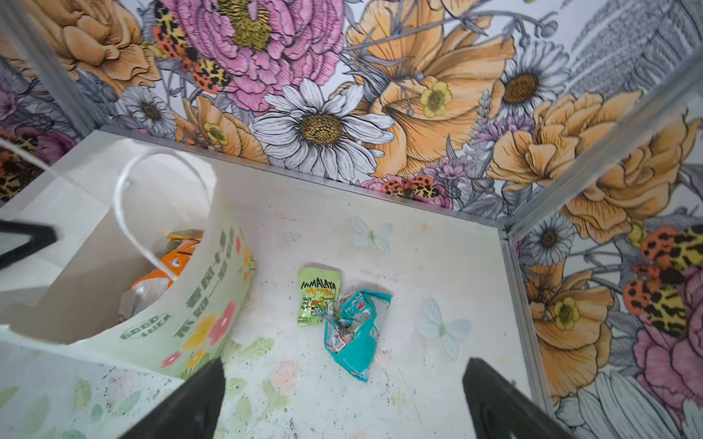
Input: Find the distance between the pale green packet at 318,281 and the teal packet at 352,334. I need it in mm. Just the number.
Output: 123
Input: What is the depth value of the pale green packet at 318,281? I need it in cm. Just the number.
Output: 48.4
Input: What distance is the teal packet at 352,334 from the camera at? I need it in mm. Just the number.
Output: 404
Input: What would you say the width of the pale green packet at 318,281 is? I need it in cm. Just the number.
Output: 6.6
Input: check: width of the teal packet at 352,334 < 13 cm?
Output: Yep.
